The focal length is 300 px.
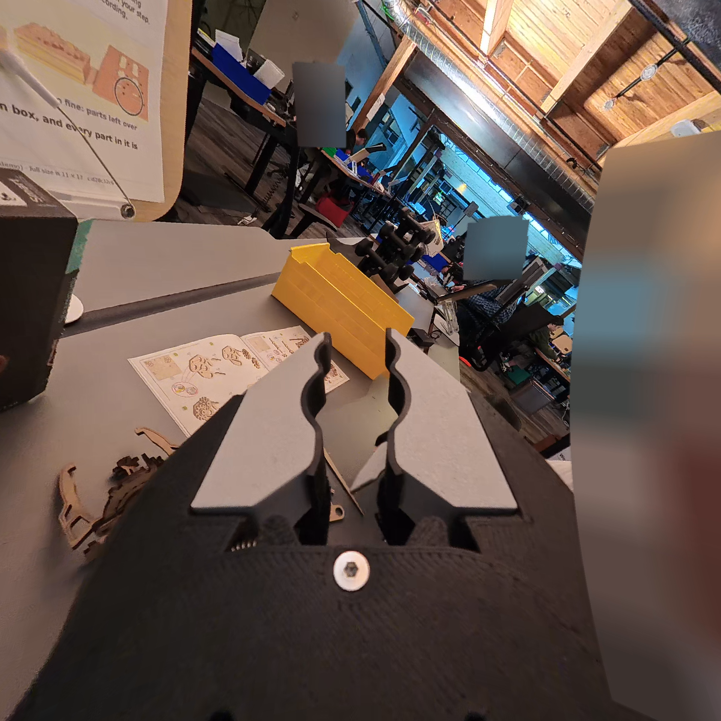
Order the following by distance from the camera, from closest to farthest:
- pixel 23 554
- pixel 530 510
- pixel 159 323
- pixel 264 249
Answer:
pixel 530 510, pixel 23 554, pixel 159 323, pixel 264 249

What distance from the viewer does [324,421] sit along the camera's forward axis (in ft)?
1.454

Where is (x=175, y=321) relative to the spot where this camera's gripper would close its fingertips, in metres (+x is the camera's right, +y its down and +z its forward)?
(-0.240, -0.037, 0.239)

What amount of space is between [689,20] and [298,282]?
9.316 ft

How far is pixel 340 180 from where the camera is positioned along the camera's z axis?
4.426 meters

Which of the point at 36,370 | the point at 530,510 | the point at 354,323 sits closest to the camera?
the point at 530,510

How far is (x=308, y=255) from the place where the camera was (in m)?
0.647

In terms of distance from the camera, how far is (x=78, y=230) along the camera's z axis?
0.169 meters

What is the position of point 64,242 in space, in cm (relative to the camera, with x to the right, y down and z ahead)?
(-16.3, -6.5, 16.7)

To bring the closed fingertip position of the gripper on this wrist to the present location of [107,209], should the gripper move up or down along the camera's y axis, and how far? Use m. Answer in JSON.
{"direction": "up", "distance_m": 0.101}

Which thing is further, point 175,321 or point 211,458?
point 175,321

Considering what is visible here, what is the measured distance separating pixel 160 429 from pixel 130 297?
189 mm

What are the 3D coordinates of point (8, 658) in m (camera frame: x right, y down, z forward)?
(-0.185, 0.157, 0.159)

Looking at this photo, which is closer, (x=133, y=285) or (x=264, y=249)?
(x=133, y=285)

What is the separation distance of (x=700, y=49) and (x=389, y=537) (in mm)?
3125

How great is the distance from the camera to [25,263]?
0.515 feet

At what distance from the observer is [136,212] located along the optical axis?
0.270 metres

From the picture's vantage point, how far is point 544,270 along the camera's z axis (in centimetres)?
173.6

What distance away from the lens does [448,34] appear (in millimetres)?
4734

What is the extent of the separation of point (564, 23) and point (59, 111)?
5804mm

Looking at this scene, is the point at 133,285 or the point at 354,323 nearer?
the point at 133,285

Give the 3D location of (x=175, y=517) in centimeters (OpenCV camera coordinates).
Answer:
(-3.8, 3.2, 6.2)

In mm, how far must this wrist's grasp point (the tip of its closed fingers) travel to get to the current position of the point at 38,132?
245

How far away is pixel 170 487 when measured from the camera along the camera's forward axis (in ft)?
0.222

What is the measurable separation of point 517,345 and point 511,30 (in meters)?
4.553

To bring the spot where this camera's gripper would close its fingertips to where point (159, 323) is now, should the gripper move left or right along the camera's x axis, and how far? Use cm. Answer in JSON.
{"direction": "left", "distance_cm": 24.7}

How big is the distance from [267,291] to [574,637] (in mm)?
617
